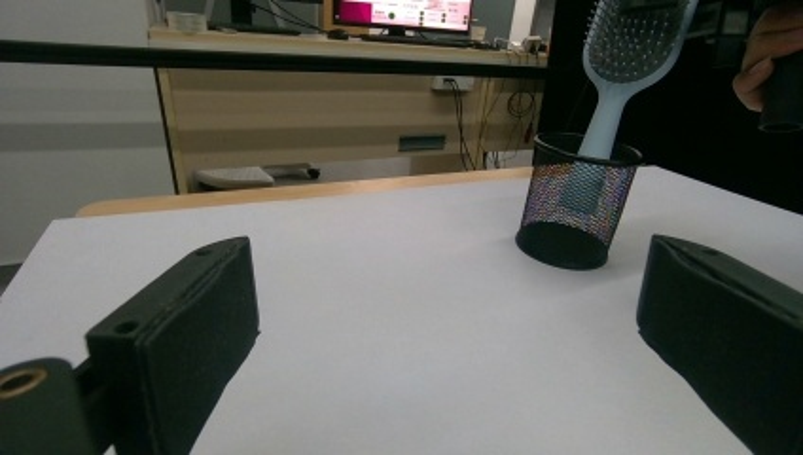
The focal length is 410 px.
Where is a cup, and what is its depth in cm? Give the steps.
Position in the image: (578, 192)
Opposite edges: (561, 265), (586, 158)
Size in pixels = sqrt((586 - 561)^2 + (265 - 158)^2) = 110 px
Physical size: about 9.3 cm
Depth = focal length * physical size / size in pixels = 410 * 9.3 / 110 = 34.7 cm
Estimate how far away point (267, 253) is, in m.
0.338
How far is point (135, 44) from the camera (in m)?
1.098
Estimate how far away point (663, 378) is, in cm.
24.0
